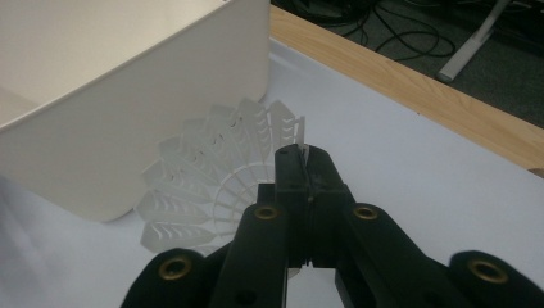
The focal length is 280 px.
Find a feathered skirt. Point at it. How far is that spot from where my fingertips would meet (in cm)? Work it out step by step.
Where the fingertips would meet: at (293, 175), depth ≈ 11.2 cm
Feathered skirt: at (212, 180), depth ≈ 16.5 cm
Forward = object depth − fingertip depth = 16.5 − 11.2 = 5.3 cm
Right of the fingertips ≈ -4.4 cm
Down from the fingertips ≈ 0.7 cm
Straight-line distance = √(forward² + right² + down²) = √(5.3² + (-4.4)² + 0.7²) = 6.9 cm
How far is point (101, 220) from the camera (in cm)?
24.5
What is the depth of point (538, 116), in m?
1.163
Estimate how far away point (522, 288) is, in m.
0.052
